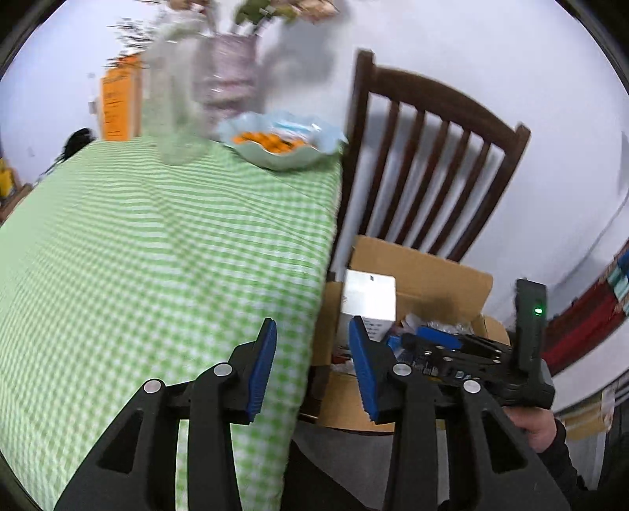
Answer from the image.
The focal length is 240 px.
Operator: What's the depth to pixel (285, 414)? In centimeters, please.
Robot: About 16.1 cm.
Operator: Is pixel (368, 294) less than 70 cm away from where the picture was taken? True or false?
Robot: True.
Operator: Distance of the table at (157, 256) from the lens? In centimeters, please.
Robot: About 23.7 cm.
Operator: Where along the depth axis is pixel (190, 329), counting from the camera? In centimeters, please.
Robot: About 19.2 cm.
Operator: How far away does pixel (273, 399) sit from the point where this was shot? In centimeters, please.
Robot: About 16.8 cm.
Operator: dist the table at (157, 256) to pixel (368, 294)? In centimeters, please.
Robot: About 27.0 cm.
